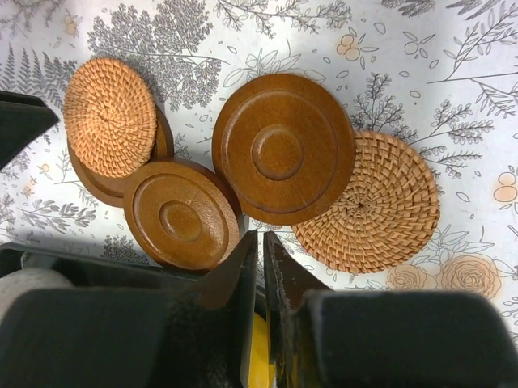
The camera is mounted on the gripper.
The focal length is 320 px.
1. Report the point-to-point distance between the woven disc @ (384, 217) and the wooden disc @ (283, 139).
They're about 92 millimeters apart.
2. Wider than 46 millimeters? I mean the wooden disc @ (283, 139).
yep
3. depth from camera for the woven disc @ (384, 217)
It's 226 millimeters away.
